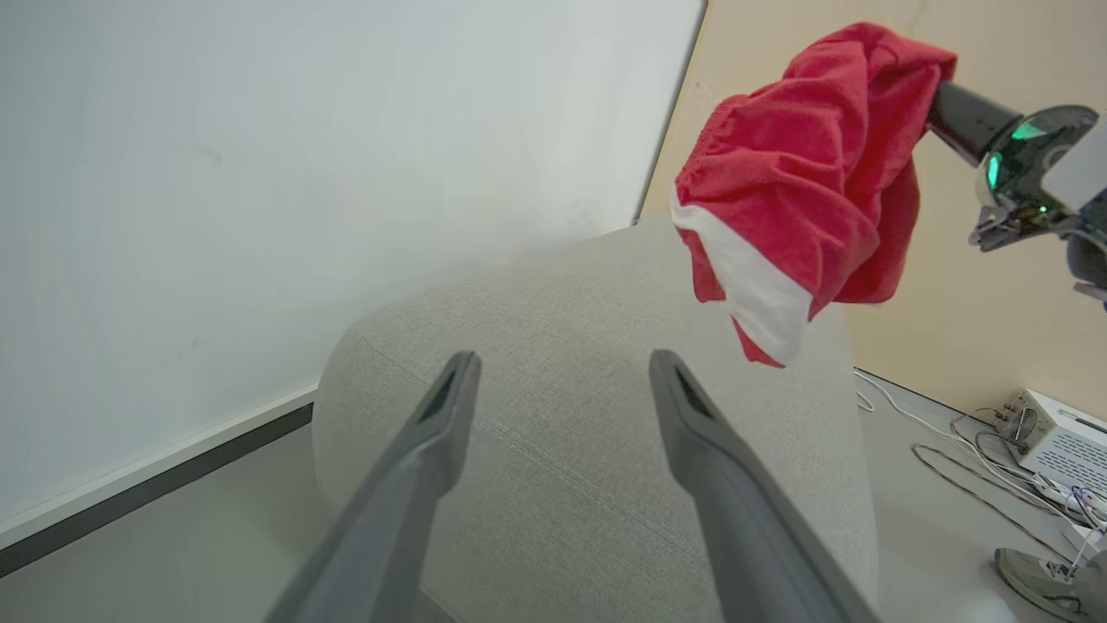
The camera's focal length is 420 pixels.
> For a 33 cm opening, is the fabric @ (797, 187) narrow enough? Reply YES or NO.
YES
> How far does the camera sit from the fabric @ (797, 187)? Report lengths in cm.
20.3
